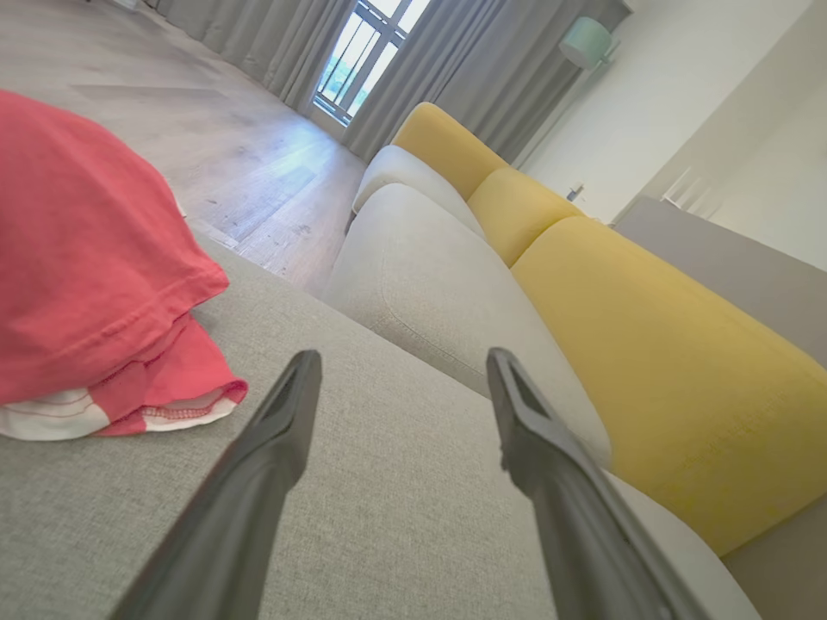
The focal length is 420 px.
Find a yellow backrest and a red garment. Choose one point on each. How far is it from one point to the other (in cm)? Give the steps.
Yellow backrest: pixel (732, 420), depth ≈ 69.6 cm
Red garment: pixel (32, 269), depth ≈ 15.0 cm
Gap in the image plane ≈ 71.7 cm
Depth gap = 69.6 − 15.0 = 54.6 cm
Total distance = √(gap in the image plane² + depth gap²) = √(71.7² + 54.6²) = 90.1 cm
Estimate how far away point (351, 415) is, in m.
0.302
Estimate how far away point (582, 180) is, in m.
2.275
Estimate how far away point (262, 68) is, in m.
3.162
